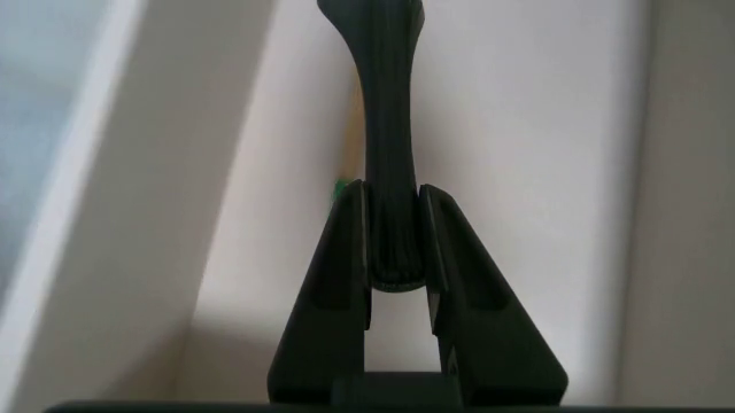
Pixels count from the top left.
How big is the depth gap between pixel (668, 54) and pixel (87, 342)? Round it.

by 6 cm

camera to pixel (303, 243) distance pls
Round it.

Pixel (303, 243) sits about 31 cm away.

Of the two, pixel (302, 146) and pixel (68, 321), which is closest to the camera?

pixel (68, 321)

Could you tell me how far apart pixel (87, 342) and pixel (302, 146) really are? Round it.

Roughly 20 cm.

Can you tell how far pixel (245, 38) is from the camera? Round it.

Its depth is about 29 cm.

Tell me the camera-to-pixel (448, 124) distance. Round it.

Close to 32 cm.

